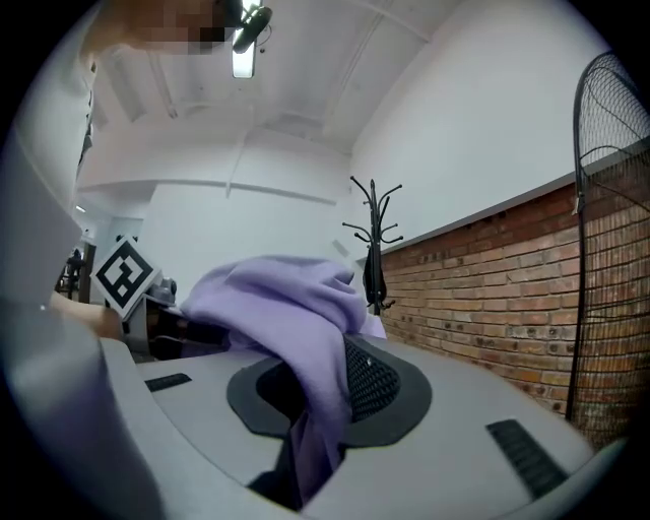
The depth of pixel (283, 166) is 1.6 m.
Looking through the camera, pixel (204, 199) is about 1.3 m away.
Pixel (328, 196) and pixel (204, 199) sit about 1.4 m from each other.
